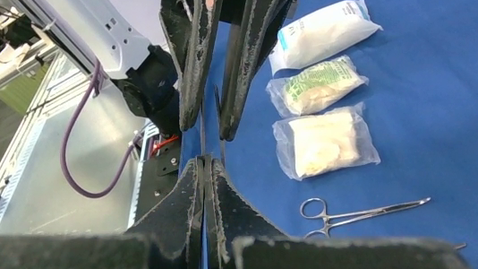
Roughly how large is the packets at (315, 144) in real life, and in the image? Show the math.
Physical size ≈ 10.6 cm
Endpoints: (277, 153), (369, 132)
Size in pixels = √((369 − 277)² + (153 − 132)²) = 94 px
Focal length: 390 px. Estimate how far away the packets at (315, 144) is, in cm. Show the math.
Distance = focal length × physical size / size in pixels = 390 × 10.6 / 94 = 44.0 cm
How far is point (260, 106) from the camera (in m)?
0.563
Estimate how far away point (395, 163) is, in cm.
39.3
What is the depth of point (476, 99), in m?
0.393
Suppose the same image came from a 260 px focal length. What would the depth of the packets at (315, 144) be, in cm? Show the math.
Distance = focal length × physical size / size in pixels = 260 × 10.6 / 94 = 29.3 cm
